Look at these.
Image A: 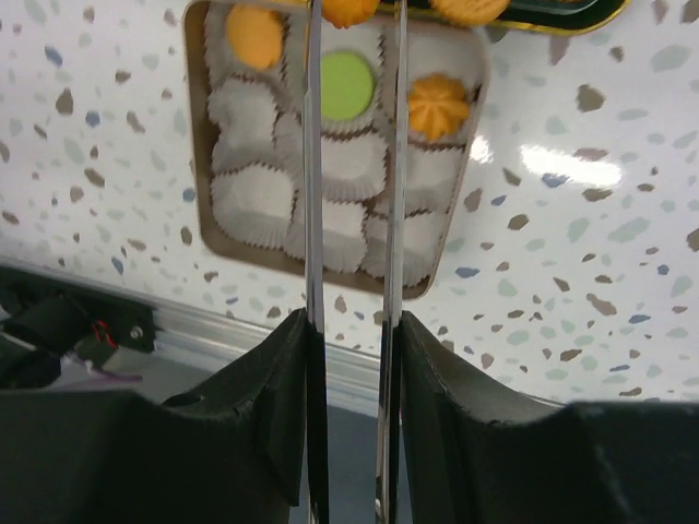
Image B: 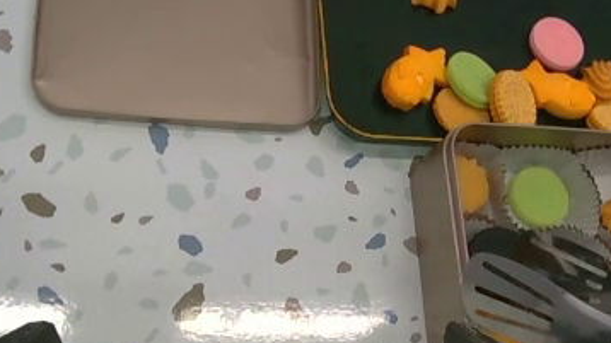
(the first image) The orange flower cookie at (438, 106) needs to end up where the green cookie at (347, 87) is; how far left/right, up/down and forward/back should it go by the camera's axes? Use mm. left: 59, up: 18 and forward: 13
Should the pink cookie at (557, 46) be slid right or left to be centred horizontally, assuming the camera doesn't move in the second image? left
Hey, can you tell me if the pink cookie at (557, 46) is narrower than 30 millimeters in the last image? no
